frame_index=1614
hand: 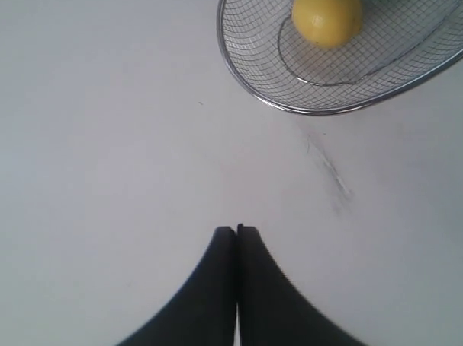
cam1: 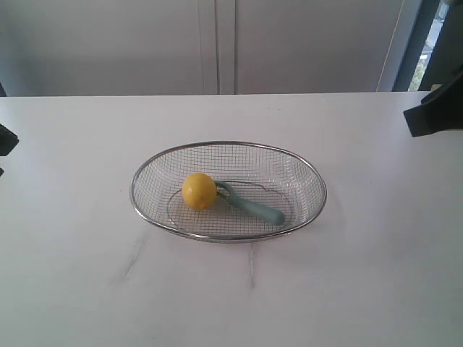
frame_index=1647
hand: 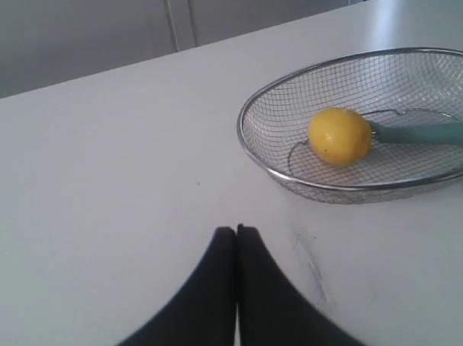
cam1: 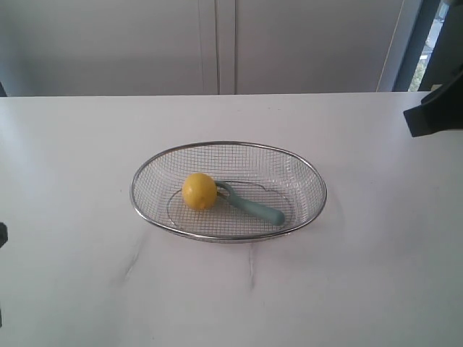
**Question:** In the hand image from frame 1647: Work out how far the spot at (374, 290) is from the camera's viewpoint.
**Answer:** ~0.29 m

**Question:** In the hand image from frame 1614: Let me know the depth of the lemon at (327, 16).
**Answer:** ~0.33 m

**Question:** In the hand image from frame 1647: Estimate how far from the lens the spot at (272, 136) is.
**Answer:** ~0.43 m

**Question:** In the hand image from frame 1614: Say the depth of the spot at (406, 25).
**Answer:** ~0.37 m

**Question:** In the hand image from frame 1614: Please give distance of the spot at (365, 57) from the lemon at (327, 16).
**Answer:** ~0.07 m

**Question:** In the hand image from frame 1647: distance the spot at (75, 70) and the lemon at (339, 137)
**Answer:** ~0.69 m

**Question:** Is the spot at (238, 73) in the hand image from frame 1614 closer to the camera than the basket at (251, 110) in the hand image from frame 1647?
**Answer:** Yes

